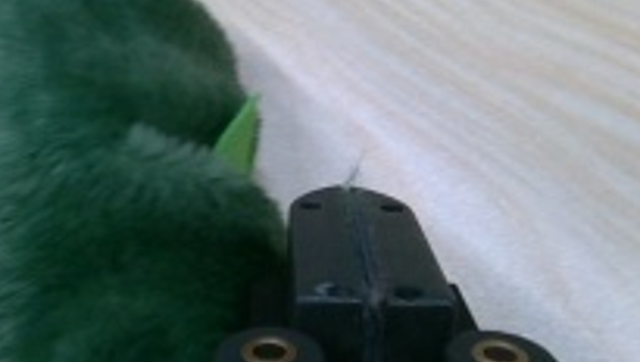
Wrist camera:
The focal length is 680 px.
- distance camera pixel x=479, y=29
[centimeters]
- 16.8 cm
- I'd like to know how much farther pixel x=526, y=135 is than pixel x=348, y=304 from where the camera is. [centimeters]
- 7.6 cm
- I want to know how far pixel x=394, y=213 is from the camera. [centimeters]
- 9.9 cm
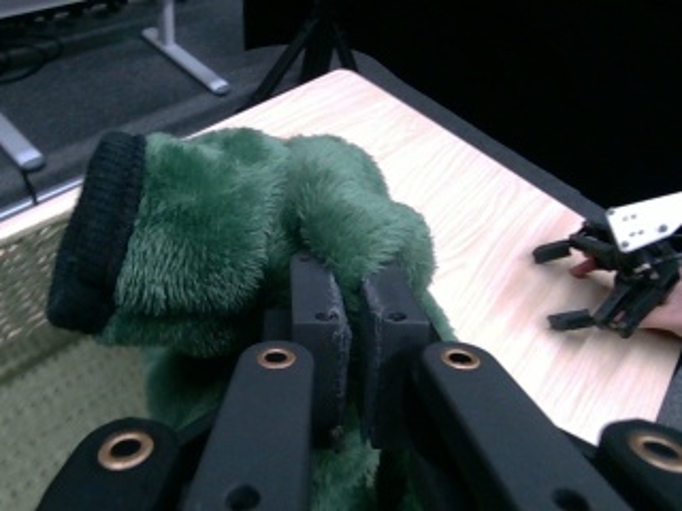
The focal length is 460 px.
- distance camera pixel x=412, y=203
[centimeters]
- 60.3 cm
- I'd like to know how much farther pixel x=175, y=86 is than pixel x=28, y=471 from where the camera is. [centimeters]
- 140.3 cm
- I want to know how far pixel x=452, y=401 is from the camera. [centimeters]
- 6.4 cm
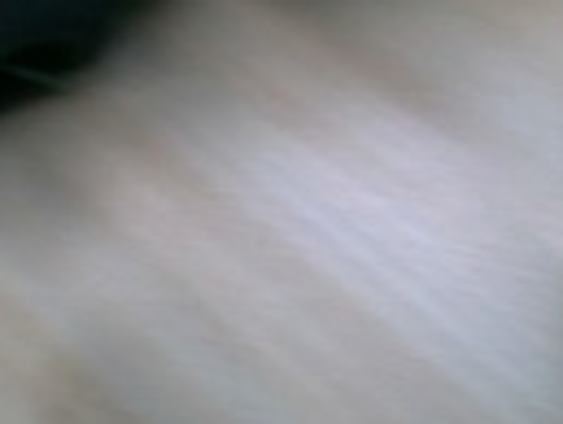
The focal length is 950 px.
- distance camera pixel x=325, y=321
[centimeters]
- 11.8 cm
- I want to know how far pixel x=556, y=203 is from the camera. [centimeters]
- 12.3 cm
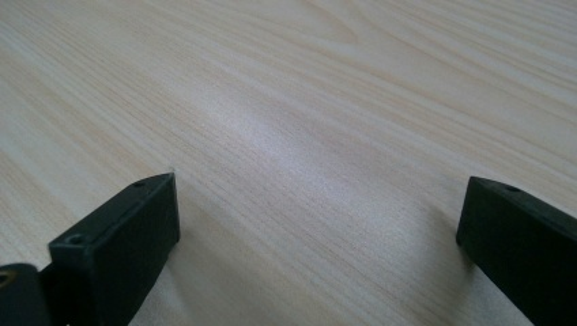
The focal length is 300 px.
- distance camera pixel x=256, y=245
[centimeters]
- 9.7 cm
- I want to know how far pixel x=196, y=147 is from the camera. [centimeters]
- 11.4 cm
